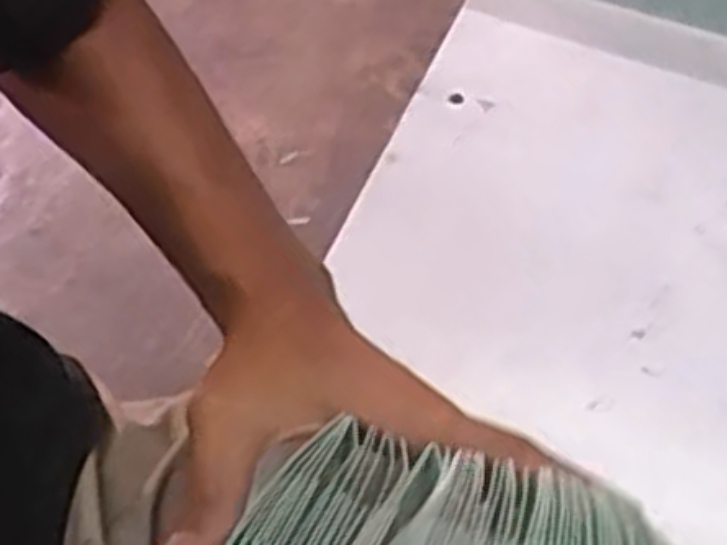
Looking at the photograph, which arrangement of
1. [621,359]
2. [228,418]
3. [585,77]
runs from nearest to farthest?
1. [228,418]
2. [621,359]
3. [585,77]

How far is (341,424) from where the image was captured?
0.357 meters

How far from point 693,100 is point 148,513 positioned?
1.209ft

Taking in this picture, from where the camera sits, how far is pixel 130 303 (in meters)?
1.446

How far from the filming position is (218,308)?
0.427 metres

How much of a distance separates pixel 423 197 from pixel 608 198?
0.316ft

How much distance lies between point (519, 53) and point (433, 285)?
0.634ft

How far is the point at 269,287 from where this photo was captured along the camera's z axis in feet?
1.353

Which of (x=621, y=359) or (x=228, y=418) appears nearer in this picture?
(x=228, y=418)

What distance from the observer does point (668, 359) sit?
0.485 m

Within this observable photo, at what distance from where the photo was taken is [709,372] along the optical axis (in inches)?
18.96

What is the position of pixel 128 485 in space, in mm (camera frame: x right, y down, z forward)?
(-109, 101, 506)

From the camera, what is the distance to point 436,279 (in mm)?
504

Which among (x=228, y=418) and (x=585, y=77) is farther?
(x=585, y=77)

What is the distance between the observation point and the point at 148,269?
142.9cm

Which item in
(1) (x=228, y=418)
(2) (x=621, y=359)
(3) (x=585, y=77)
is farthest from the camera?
(3) (x=585, y=77)

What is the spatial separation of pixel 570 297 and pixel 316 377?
0.172 meters

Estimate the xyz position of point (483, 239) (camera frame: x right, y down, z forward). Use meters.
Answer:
(0.061, -0.016, 0.527)

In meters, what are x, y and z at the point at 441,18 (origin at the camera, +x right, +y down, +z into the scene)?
(0.124, -0.393, 1.660)

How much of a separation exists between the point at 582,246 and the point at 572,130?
0.090 m

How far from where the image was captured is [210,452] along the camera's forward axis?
362 millimetres

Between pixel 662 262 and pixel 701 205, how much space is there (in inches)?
1.86
